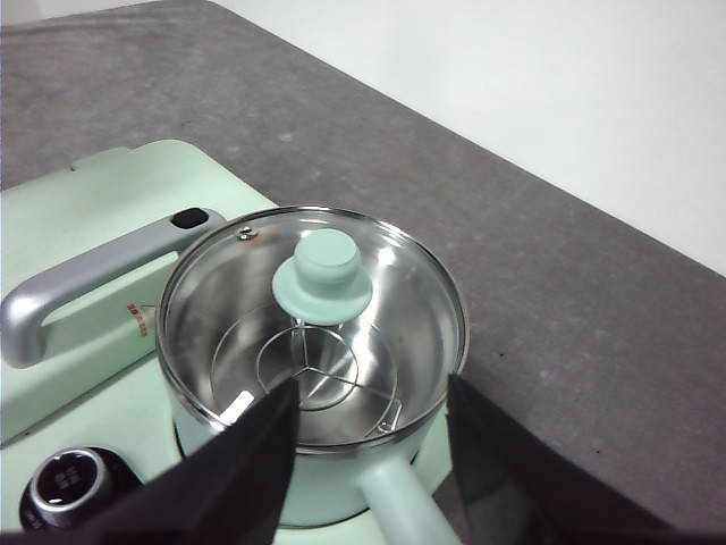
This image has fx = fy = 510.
The side offset from the fingertips to the lid knob at pixel column 323, row 276 works out to 0.02 m left.
Depth-wise, along the approach, the lid knob at pixel column 323, row 276 lies in front of the fingers by 0.11 m.
